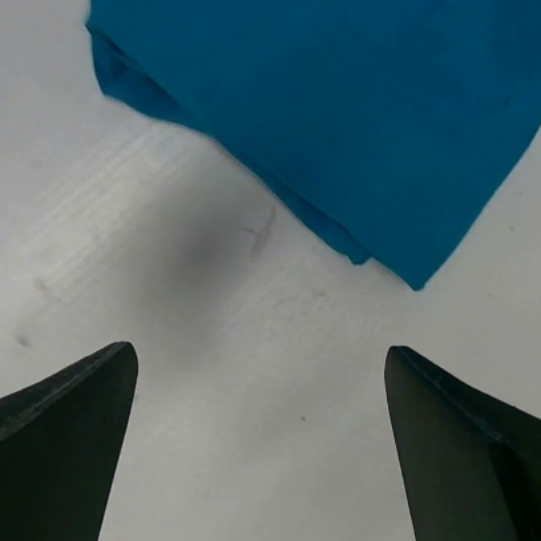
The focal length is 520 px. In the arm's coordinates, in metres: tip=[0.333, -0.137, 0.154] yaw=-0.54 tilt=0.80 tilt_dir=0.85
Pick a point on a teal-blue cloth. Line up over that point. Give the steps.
Teal-blue cloth: pixel (383, 95)
Going straight down, the gripper lands at: (225, 304)
Error right in the picture ≈ 0.073 m
Error up in the picture ≈ 0.103 m
Picture right, in the arm's axes = (cos(yaw), sin(yaw)) = (cos(-0.54), sin(-0.54)) = (0.858, -0.514)
Picture up, in the arm's axes = (-sin(yaw), cos(yaw)) = (0.514, 0.858)
Move = error right × picture right + error up × picture up = 0.073 × (0.858, -0.514) + 0.103 × (0.514, 0.858) = (0.116, 0.051) m
Target = tip + move = (0.333, -0.137) + (0.116, 0.051) = (0.449, -0.086) m
Length of the move = √(0.116² + 0.051²) = 0.127 m
Lined up already (within 0.02 m)? 0.127 ≥ 0.02, so no
